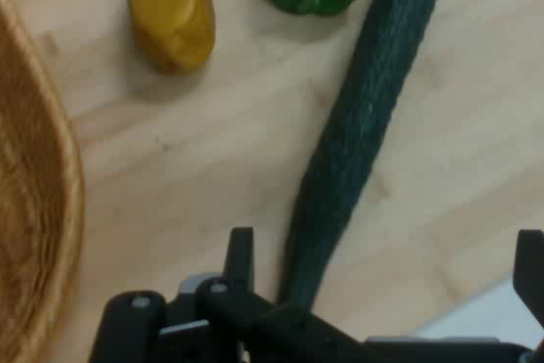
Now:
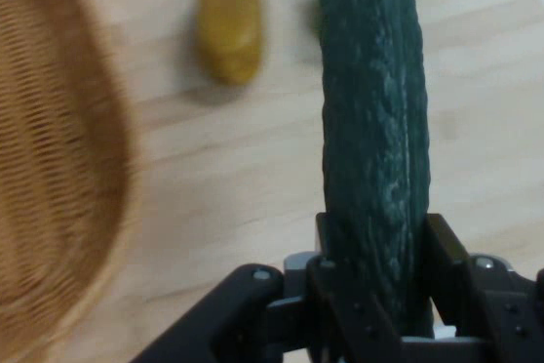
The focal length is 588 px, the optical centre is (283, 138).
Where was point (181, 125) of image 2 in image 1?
[128, 134]
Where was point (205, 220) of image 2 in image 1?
[172, 235]
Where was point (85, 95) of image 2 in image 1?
[11, 121]
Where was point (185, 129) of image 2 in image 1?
[133, 138]
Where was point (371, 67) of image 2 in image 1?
moved
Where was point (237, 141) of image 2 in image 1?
[194, 141]
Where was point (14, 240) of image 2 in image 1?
out of view
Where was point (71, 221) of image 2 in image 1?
[18, 266]
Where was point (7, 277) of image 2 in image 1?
out of view
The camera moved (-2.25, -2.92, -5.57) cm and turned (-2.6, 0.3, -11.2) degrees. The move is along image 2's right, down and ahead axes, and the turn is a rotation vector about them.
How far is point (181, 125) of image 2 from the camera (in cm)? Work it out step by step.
Match in image 1: (128, 134)
Lens distortion: small
Without the rotation = (128, 134) rotated by (2.6, -0.3, 11.2) degrees = (131, 77)
Disparity in x = 131 - 181 = -50 px
Pixels from centre = 131 - 283 = -152 px
Depth = (focal length × move right - pixels from centre × move ahead) / disparity = (588 × (-2.25) - (-152) × (-5.57)) / (-50) = (-1323 - 846.64) / (-50) = -2169.64 / (-50) = 43.4 cm
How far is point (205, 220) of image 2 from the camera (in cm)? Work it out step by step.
Match in image 1: (172, 235)
Lens distortion: small
Without the rotation = (172, 235) rotated by (2.6, -0.3, 11.2) degrees = (155, 185)
Disparity in x = 155 - 205 = -50 px
Pixels from centre = 155 - 283 = -128 px
Depth = (focal length × move right - pixels from centre × move ahead) / disparity = (588 × (-2.25) - (-128) × (-5.57)) / (-50) = (-1323 - 712.96) / (-50) = -2035.96 / (-50) = 40.7 cm
